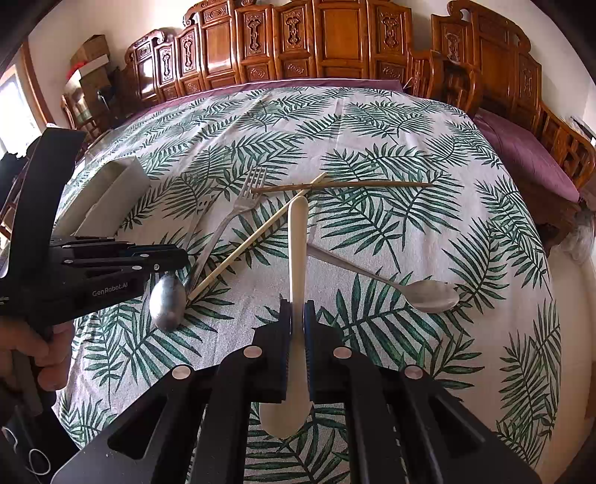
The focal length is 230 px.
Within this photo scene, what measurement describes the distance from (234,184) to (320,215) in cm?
11.6

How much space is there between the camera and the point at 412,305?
156 mm

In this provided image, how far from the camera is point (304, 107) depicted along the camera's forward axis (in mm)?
387

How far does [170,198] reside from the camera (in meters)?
0.27

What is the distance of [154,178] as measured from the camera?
30.9cm

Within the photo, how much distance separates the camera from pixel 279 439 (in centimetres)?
11.4

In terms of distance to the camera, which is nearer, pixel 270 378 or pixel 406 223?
pixel 270 378

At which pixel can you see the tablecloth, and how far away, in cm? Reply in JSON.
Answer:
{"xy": [428, 123], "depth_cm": 32.5}

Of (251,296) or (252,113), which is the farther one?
(252,113)

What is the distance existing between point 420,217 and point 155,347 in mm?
274

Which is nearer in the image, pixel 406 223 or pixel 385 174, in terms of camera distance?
pixel 406 223

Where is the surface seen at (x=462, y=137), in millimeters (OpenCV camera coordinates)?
(303, -209, 298)

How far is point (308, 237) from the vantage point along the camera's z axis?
203 mm

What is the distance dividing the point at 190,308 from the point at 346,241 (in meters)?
0.15

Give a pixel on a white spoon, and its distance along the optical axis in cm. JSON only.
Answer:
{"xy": [296, 261], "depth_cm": 13.5}

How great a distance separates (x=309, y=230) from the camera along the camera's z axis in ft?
0.68

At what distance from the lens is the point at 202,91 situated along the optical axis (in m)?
1.11

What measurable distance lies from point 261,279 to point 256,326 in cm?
4.0

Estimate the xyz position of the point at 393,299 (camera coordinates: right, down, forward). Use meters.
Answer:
(0.074, 0.036, 0.162)
